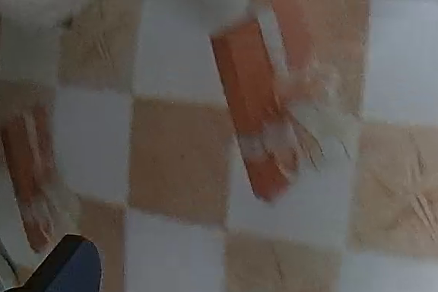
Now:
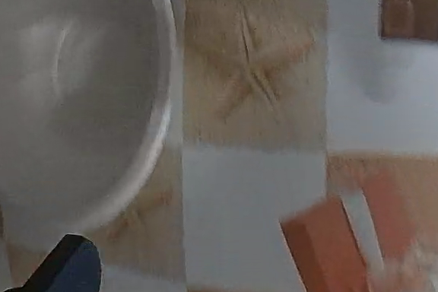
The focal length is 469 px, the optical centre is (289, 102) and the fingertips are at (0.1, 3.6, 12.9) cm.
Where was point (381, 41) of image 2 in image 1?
out of view
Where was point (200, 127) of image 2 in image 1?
out of view
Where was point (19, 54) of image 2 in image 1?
out of view
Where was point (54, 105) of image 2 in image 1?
out of view
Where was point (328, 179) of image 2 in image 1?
[250, 1]
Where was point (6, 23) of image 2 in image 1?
out of view
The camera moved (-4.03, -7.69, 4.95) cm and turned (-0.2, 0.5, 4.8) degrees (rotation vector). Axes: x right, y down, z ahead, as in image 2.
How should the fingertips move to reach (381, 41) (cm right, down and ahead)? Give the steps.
Same point in image 1: out of view, so can't triangulate
Depth by eye ~ 16.8 cm
Right of the camera = (x - centre x) * depth / focal length = (381 - 289) * 16.8 / 469 = 3.3 cm
Down from the camera = (y - centre y) * depth / focal length = (41 - 102) * 16.8 / 469 = -2.2 cm
From the fingertips = (right, down, depth) - fingertips = (3.3, -2.2, 16.8) - (0.1, 3.6, 12.9) = (3.2, -5.8, 3.9) cm
Between the fingers? no
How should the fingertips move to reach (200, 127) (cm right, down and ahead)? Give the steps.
Same point in image 1: out of view, so can't triangulate
Depth by eye ~ 18.5 cm
Right of the camera = (x - centre x) * depth / focal length = (200 - 289) * 18.5 / 469 = -3.5 cm
Down from the camera = (y - centre y) * depth / focal length = (127 - 102) * 18.5 / 469 = 1.0 cm
From the fingertips = (right, down, depth) - fingertips = (-3.5, 1.0, 18.5) - (0.1, 3.6, 12.9) = (-3.6, -2.6, 5.6) cm
Between the fingers? no
